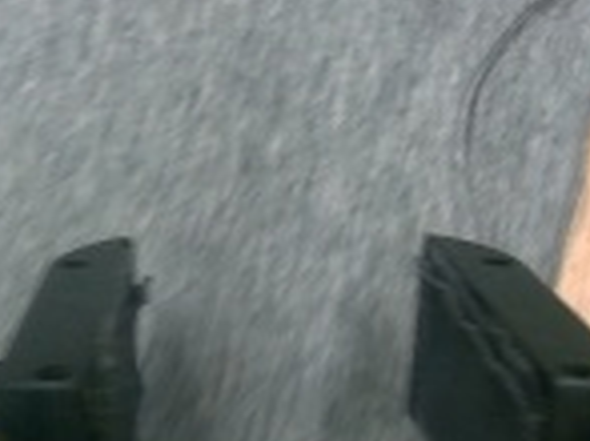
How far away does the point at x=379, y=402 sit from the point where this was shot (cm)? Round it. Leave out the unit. 10
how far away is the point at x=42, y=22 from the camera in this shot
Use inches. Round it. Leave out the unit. 5
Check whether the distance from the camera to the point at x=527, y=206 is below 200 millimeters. Yes
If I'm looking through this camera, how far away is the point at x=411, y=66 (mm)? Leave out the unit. 128
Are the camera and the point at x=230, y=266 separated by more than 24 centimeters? No
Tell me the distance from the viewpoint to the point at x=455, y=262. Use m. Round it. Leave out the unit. 0.09
